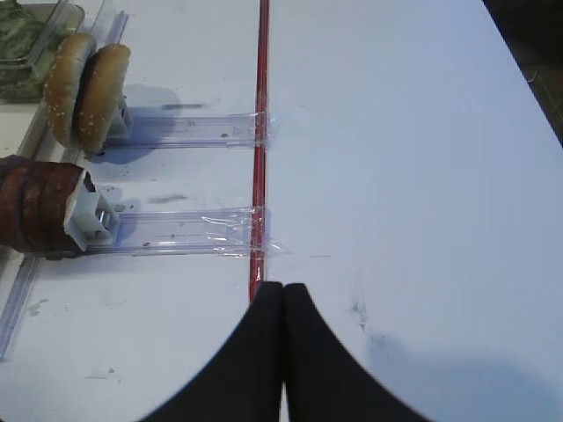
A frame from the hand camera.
The distance between the lens and pixel 398,248 is 12 inches.
Along the camera's viewing axis, pixel 500,158 is 14 inches out.
Of the pair pixel 527,315 and pixel 538,40, the one farther out is pixel 538,40.
The distance between the lens and pixel 156,239 is 12 inches.
